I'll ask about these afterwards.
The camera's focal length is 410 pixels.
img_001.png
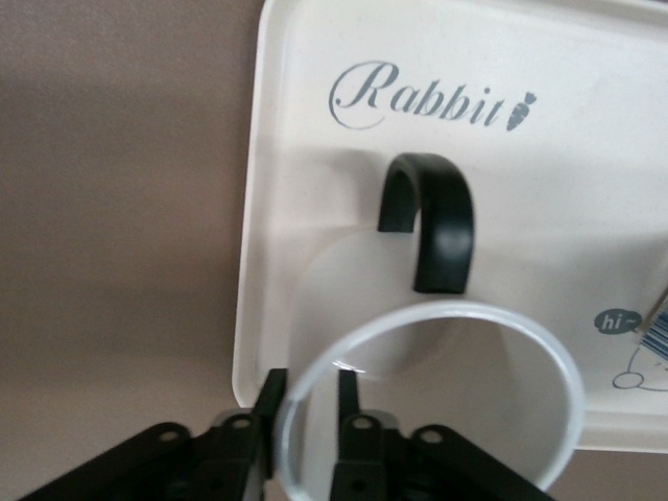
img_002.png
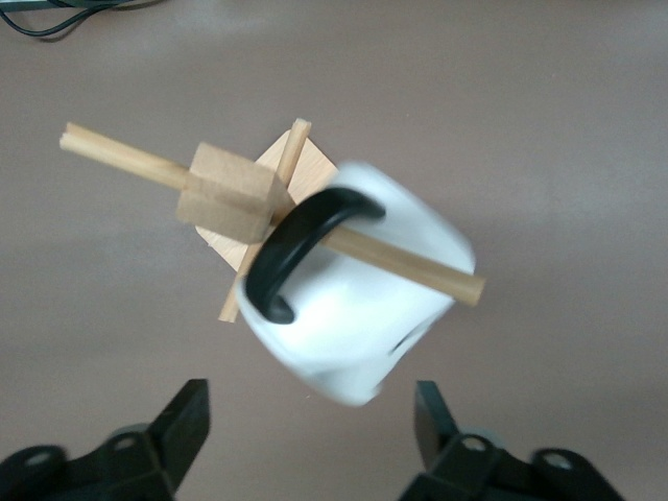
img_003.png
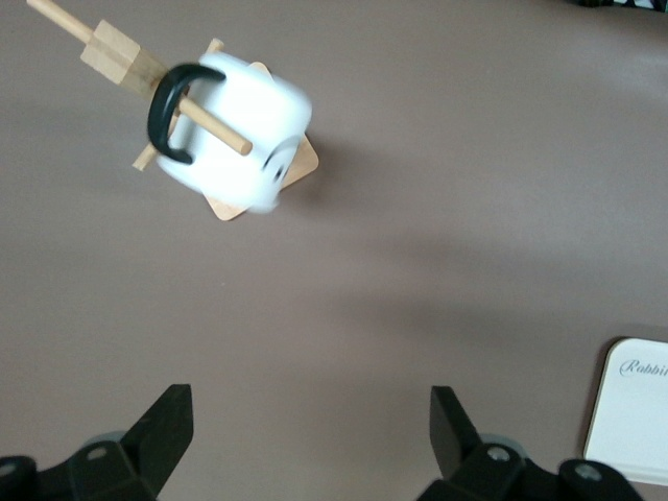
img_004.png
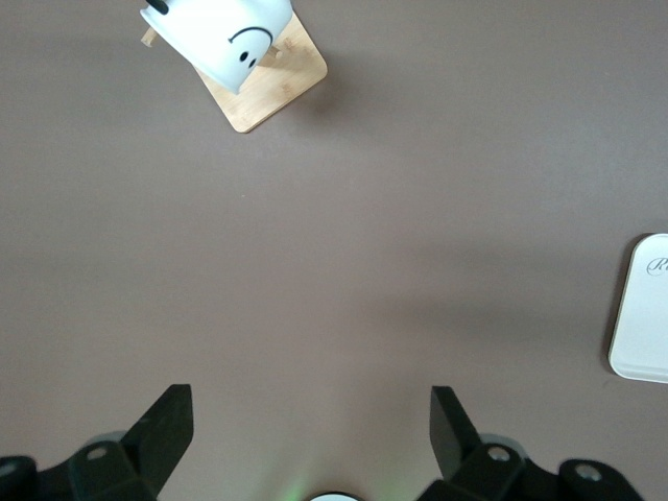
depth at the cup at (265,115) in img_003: 10.9 in
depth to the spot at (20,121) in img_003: 21.7 in
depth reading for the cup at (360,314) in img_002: 6.7 in
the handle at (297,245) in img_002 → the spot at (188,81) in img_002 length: 16.2 in
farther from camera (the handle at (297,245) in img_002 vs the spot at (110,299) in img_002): the spot at (110,299) in img_002
